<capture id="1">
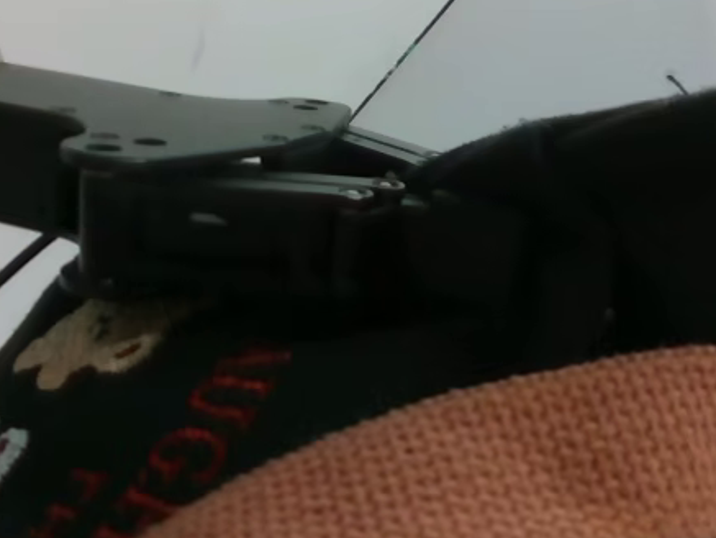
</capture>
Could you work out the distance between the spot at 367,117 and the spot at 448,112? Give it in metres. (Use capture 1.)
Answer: 0.085
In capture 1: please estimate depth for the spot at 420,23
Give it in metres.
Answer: 0.959
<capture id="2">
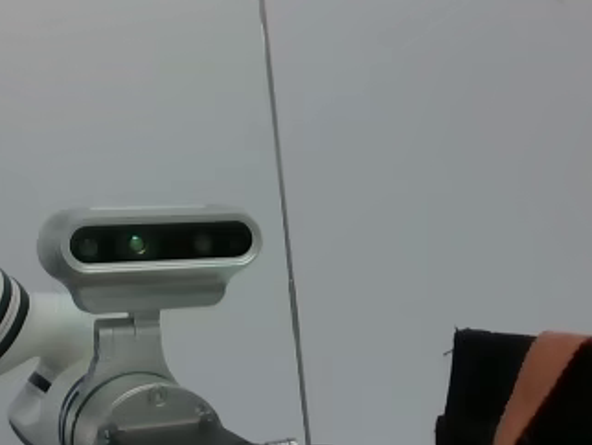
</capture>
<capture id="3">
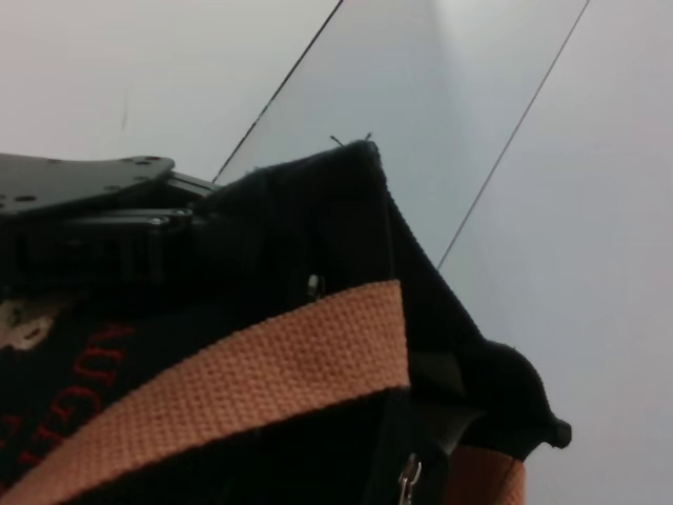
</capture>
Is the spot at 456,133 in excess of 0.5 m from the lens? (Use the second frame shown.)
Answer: yes
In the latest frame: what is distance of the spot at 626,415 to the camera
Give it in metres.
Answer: 0.533
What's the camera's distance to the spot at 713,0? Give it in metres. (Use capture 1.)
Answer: 0.820
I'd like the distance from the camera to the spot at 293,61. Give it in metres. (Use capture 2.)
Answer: 0.863
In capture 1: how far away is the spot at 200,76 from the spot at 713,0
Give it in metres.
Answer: 0.430
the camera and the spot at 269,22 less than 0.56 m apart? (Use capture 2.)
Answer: no
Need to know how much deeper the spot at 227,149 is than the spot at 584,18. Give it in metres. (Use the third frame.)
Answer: 0.144
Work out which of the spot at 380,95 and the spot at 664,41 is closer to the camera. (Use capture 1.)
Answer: spot at 664,41
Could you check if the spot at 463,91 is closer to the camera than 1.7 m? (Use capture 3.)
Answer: yes
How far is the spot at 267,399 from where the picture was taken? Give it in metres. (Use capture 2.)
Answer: 0.853
